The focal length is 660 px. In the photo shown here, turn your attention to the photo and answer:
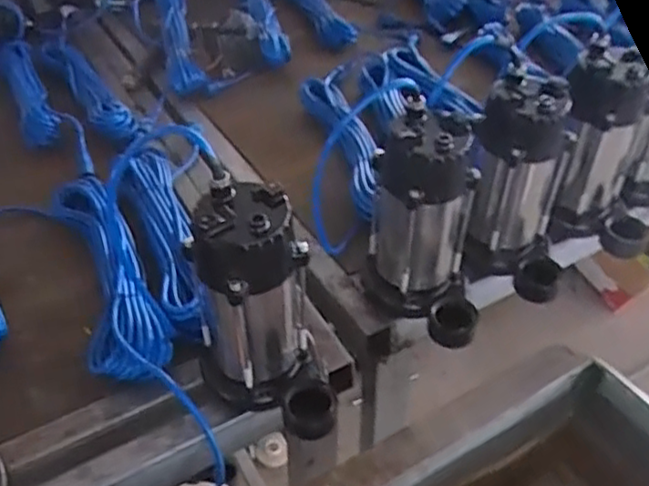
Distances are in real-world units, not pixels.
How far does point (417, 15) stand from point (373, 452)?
102.1 cm

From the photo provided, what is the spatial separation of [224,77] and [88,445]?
69.0 centimetres

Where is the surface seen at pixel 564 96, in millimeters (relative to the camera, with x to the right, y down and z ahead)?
(257, -157, 710)

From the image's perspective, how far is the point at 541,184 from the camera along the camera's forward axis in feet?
2.523

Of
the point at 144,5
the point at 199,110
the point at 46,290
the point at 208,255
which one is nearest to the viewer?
the point at 208,255

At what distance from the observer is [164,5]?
4.233 ft

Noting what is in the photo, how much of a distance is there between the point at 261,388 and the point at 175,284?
0.635 ft

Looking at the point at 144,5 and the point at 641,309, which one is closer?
the point at 144,5

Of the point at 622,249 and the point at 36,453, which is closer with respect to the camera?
the point at 36,453

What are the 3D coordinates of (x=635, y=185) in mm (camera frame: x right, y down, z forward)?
(417, -78, 893)

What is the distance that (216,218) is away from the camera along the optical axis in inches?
21.60

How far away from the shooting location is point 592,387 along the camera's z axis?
2.476 feet

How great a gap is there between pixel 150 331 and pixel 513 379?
0.392 m

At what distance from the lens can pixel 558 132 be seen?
0.710 meters

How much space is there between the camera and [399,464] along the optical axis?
25.23 inches

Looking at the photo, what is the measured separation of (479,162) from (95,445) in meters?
0.515

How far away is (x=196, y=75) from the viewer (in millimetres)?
1147

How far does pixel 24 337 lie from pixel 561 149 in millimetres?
646

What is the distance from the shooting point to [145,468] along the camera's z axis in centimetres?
65.3

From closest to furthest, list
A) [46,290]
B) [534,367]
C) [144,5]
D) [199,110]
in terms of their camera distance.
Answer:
[534,367]
[46,290]
[199,110]
[144,5]

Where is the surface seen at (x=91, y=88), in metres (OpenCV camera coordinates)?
(-0.382, -0.254, 1.084)

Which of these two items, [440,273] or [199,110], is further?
[199,110]

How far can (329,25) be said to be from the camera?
1.315 metres
